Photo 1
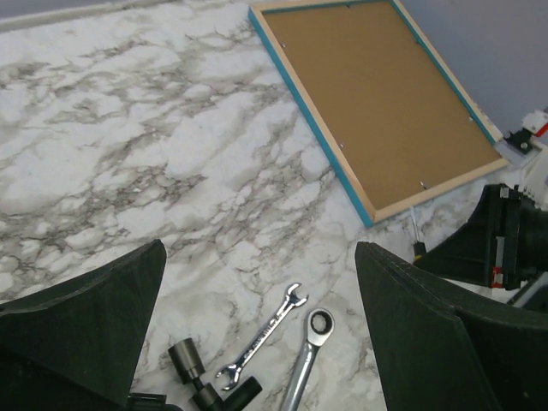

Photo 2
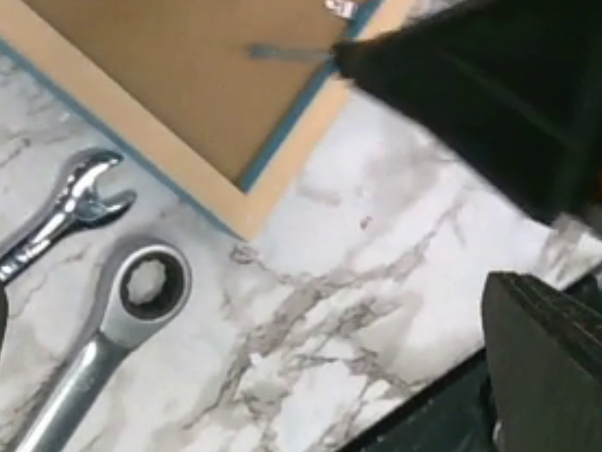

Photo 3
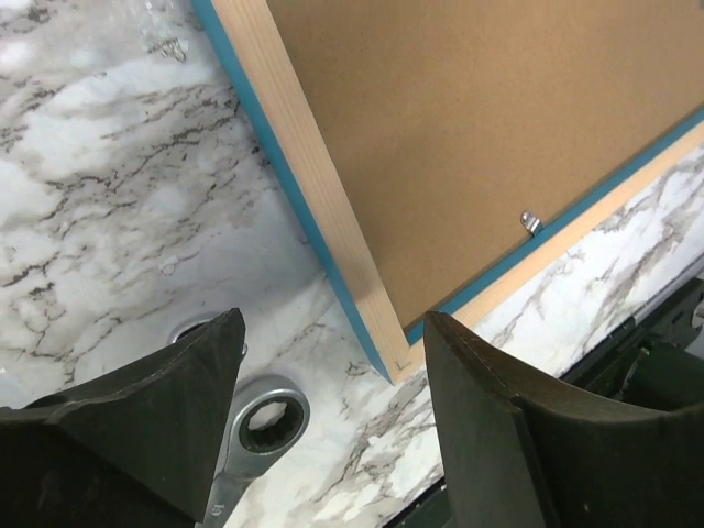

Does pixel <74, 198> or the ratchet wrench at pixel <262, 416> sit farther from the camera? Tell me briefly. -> The ratchet wrench at pixel <262, 416>, by depth.
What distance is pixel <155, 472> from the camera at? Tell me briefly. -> I'd estimate 8.1cm.
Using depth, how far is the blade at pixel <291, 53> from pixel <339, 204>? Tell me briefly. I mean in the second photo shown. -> Around 8.0cm.
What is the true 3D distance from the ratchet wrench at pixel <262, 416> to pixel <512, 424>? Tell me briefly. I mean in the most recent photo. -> roughly 13.7cm
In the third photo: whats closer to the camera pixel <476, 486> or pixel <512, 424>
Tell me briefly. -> Pixel <512, 424> is nearer.
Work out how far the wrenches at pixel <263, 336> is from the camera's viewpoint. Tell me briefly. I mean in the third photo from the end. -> 39.7cm from the camera.
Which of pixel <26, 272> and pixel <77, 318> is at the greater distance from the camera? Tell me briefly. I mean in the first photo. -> I think pixel <26, 272>.
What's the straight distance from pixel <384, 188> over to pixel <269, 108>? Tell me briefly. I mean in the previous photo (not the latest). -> I get 8.7cm.
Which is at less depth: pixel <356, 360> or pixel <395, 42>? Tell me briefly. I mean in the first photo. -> It's pixel <356, 360>.
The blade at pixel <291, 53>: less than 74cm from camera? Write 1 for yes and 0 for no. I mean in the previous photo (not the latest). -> 1
